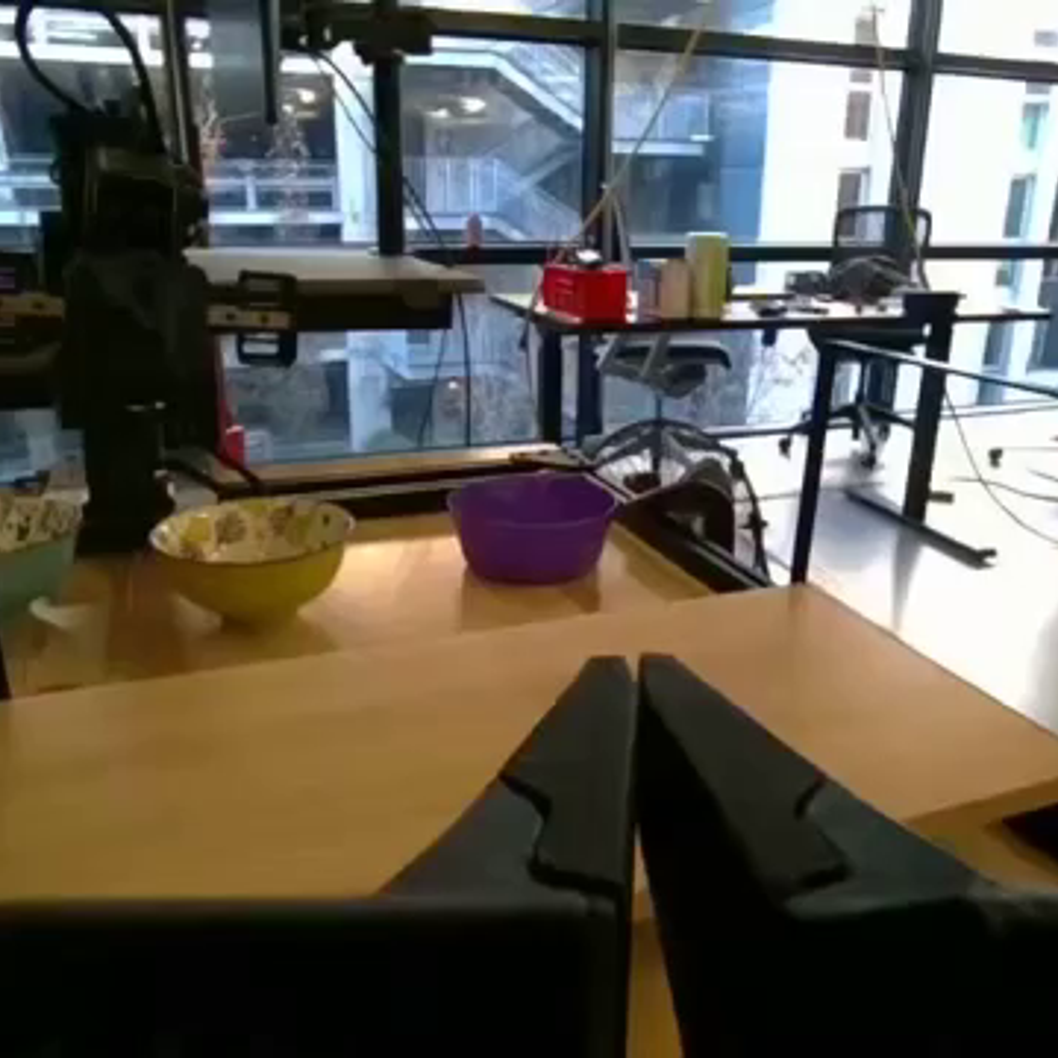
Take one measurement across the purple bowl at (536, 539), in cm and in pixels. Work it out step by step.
Real span ≈ 10.2 cm
Edges: (456, 529), (606, 529)
Span in the image = 606 - 456 = 150 px
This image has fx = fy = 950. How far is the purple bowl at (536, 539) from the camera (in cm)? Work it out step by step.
Distance from the camera = focal length · real span / span in the image = 950 · 10.2 / 150 = 64.6 cm
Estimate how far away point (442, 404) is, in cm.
353.5
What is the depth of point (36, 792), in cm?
33.6
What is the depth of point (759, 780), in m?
0.072
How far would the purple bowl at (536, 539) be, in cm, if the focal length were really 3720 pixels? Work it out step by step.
Distance from the camera = focal length · real span / span in the image = 3720 · 10.2 / 150 = 253.0 cm
